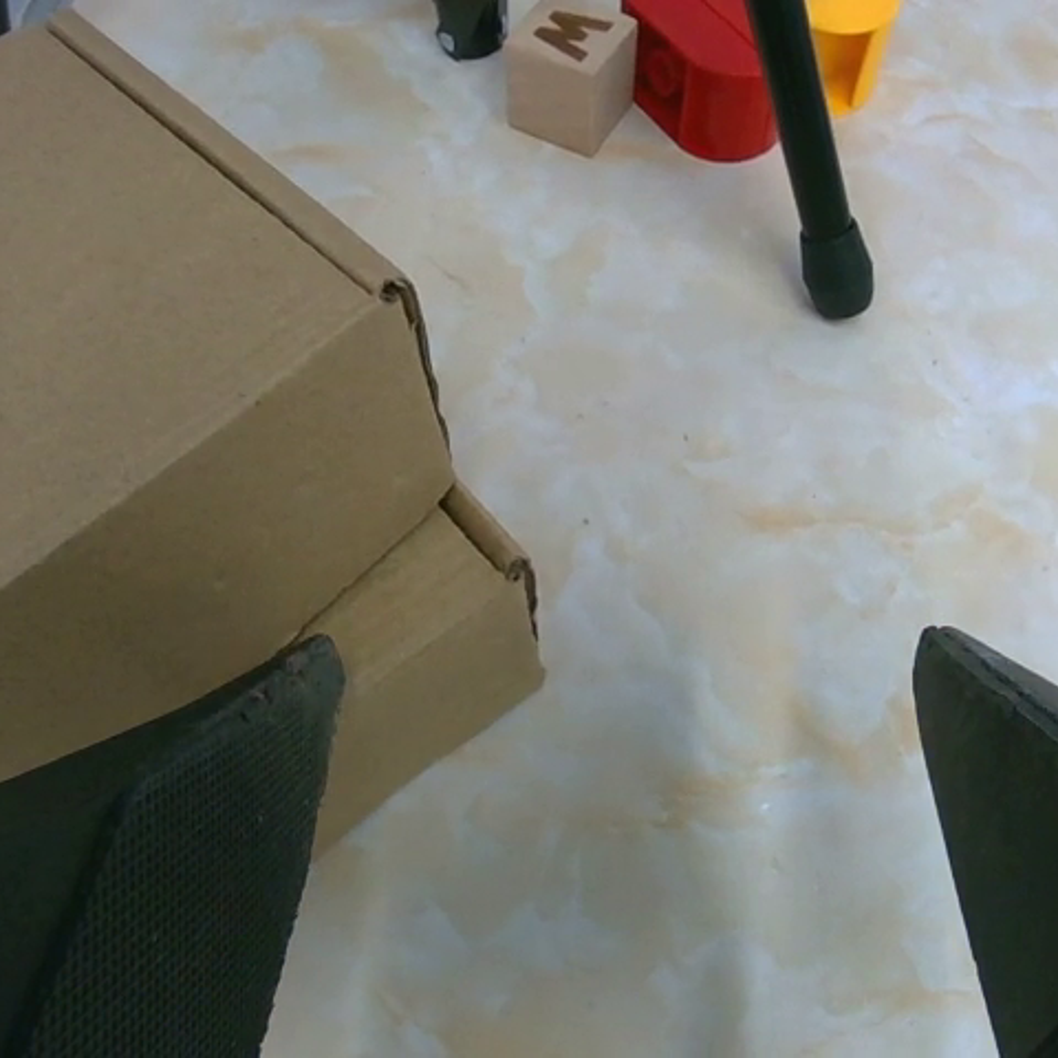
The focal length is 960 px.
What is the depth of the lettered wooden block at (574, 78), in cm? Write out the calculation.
Real size ≈ 3.8 cm
Edges: (508, 78), (633, 78)
Apparent size = 633 - 508 = 125 px
Distance = focal length × real size / apparent size = 960 × 3.8 / 125 = 29.2 cm
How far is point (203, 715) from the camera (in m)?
0.104
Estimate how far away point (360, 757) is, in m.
0.179
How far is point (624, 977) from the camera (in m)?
0.191
